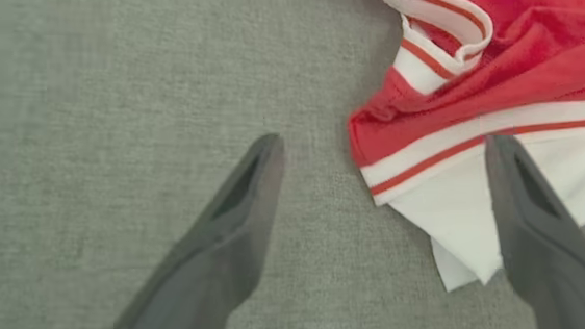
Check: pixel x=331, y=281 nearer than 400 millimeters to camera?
yes

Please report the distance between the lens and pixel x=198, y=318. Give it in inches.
3.0 inches

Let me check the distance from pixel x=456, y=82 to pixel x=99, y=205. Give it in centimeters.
13.2 centimeters

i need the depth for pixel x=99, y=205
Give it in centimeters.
17.1 centimeters

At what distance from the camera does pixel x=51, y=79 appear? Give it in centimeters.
18.2 centimeters

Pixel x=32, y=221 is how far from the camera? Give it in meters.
0.166 meters

